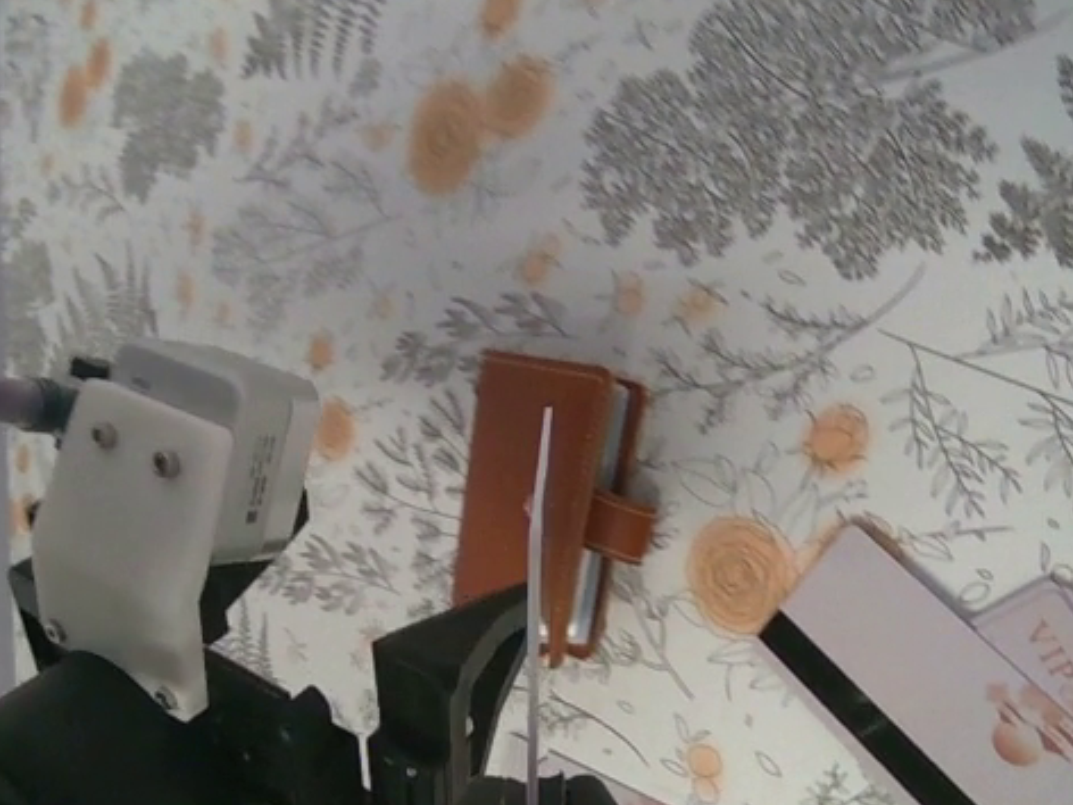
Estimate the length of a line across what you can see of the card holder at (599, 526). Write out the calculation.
True size ≈ 8.9 cm
Edges: (545, 625), (575, 365)
Apparent size = √((575 - 545)² + (625 - 365)²) = 262 px
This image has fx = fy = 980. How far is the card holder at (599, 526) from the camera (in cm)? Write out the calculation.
Distance from the camera = focal length × true size / apparent size = 980 × 8.9 / 262 = 33.3 cm
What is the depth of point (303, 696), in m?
0.21
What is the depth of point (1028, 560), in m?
0.26
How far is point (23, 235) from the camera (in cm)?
69.1
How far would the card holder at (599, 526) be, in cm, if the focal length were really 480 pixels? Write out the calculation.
Distance from the camera = focal length × true size / apparent size = 480 × 8.9 / 262 = 16.3 cm
